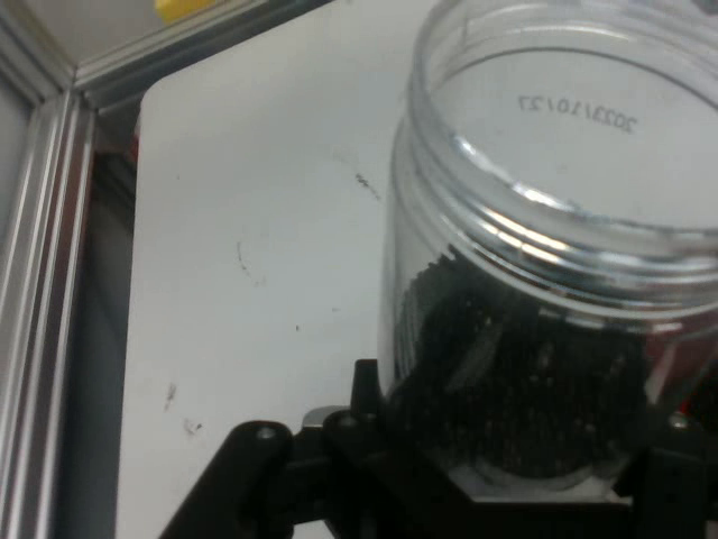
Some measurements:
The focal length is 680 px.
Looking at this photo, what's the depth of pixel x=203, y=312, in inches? I'd say 20.7 in.
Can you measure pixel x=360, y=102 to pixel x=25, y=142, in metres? Around 0.471 m, point to point.
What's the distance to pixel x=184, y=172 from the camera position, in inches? Roughly 25.1 in.
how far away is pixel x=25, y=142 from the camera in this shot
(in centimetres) Roughly 83.7 cm.
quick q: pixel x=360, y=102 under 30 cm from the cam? No.
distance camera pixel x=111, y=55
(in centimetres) Somewhere near 88.6 cm.
